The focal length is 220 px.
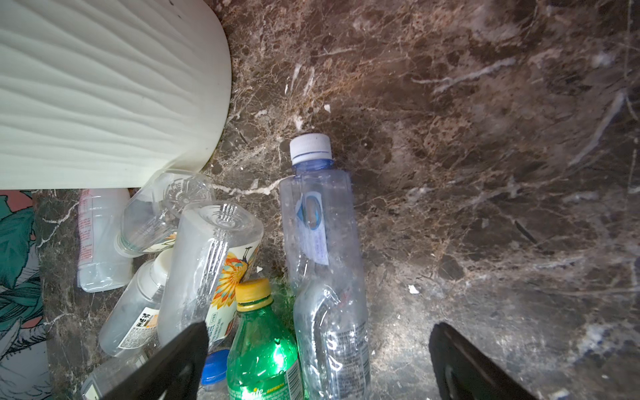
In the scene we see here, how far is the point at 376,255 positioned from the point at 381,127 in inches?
3.81

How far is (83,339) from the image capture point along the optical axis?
1.362ft

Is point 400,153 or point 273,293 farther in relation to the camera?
point 273,293

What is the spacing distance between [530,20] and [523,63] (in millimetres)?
24

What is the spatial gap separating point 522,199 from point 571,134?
0.042 meters

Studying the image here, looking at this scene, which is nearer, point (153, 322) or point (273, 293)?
point (273, 293)

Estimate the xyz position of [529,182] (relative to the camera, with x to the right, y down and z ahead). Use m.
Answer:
(0.136, -0.014, 0.143)

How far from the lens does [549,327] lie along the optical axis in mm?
140

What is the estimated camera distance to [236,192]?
0.249 m

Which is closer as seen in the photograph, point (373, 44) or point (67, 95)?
point (67, 95)

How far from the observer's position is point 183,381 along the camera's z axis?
0.081 metres

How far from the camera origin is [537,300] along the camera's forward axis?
14.2cm

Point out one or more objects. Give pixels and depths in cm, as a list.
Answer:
- white cap (311, 146): 16.3 cm

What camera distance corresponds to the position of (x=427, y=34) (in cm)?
16.6

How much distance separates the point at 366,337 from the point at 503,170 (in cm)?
13.9

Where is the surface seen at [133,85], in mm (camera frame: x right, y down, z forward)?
(-137, -84, 167)

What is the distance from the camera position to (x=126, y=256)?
0.969ft

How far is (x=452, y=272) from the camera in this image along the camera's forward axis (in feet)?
0.532
